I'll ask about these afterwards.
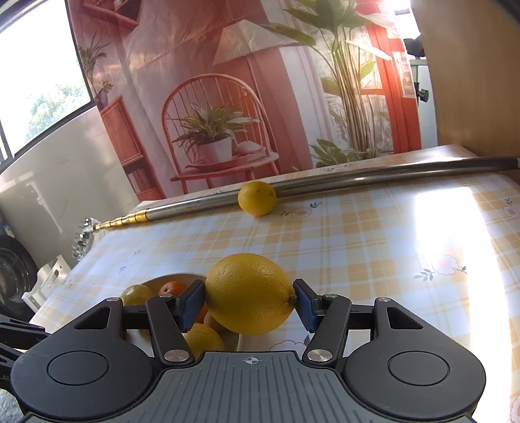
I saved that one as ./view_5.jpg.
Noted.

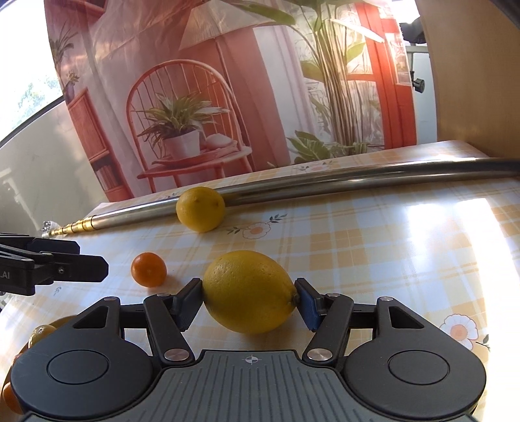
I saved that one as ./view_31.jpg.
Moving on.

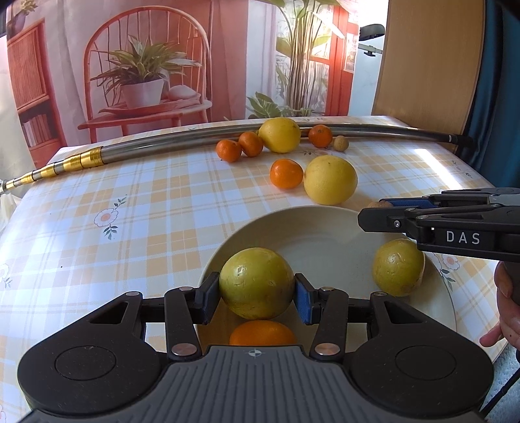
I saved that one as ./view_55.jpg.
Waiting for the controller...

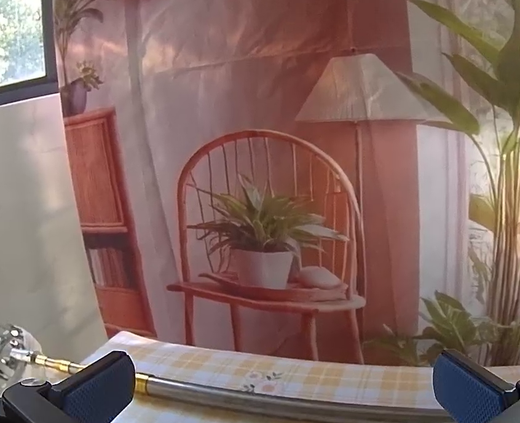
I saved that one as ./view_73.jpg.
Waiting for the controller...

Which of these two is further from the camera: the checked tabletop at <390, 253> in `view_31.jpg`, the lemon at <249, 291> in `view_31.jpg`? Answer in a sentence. I'd go with the checked tabletop.
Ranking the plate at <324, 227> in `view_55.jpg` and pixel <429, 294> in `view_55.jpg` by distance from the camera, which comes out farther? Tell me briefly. the plate at <324, 227> in `view_55.jpg`
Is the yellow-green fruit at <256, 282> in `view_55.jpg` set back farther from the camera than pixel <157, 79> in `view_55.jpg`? no
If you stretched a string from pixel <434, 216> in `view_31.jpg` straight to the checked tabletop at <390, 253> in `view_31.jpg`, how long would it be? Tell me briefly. Straight line: 76 mm.
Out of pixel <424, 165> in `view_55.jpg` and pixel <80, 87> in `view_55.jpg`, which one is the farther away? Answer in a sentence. Pixel <80, 87> in `view_55.jpg` lies farther out.
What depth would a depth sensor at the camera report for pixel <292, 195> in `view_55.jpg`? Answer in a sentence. Pixel <292, 195> in `view_55.jpg` sits about 281 mm away.
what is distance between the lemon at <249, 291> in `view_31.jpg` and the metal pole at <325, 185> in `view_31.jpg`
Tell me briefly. Around 196 mm, point to point.
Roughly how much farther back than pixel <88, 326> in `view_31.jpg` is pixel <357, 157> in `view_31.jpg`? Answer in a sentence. Pixel <357, 157> in `view_31.jpg` is farther by 302 mm.
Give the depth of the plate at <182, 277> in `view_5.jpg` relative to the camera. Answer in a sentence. That's 270 mm.
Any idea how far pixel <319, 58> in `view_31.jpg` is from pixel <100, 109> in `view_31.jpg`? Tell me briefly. Estimated: 779 mm.
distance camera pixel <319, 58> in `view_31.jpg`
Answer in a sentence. Pixel <319, 58> in `view_31.jpg` sits about 494 mm away.
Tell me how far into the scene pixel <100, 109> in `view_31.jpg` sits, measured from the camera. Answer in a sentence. Pixel <100, 109> in `view_31.jpg` sits about 720 mm away.
